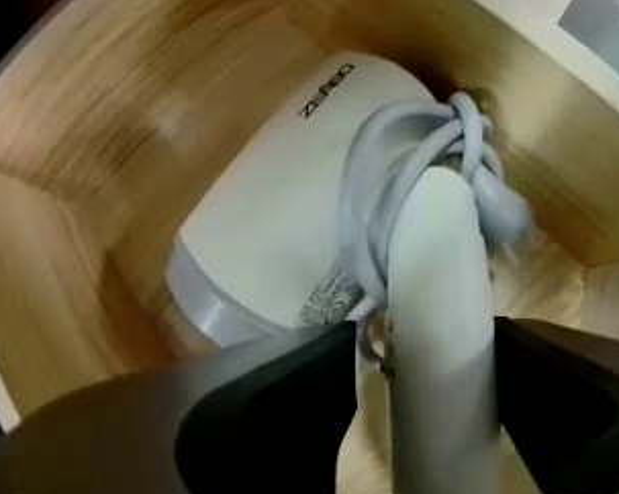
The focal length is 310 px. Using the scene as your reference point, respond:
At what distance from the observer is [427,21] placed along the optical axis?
96mm

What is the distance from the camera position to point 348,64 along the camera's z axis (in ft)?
0.306

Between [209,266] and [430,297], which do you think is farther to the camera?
[209,266]

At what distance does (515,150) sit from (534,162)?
0.035 ft

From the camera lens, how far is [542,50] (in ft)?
0.216

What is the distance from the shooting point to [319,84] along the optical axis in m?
0.093

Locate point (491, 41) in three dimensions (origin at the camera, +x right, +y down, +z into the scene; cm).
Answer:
(6.1, -7.3, 8.0)

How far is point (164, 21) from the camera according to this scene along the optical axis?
145mm

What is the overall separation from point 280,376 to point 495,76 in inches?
4.79

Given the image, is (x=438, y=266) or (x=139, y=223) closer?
(x=438, y=266)

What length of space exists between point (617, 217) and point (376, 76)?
0.397 feet

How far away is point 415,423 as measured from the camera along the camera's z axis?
0.077 meters

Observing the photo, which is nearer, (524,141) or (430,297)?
(430,297)

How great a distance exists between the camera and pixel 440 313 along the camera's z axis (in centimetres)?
7.4

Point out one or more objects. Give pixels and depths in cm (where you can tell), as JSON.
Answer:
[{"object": "open wooden drawer", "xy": [133, 86]}, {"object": "white hair dryer", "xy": [284, 209], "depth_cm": 9.5}]

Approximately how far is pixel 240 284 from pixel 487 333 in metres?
0.070

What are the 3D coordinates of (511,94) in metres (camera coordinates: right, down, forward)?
(0.076, -0.058, 0.091)

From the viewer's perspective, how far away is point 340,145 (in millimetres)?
92
